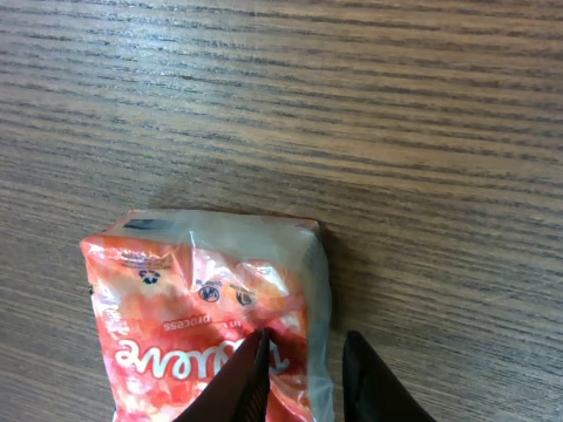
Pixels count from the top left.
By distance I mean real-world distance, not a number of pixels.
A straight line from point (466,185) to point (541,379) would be 5.4 centimeters long.
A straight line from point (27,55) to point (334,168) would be 9.2 centimeters long.
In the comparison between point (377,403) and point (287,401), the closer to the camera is point (377,403).
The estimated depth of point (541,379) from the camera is 9.1 centimeters.
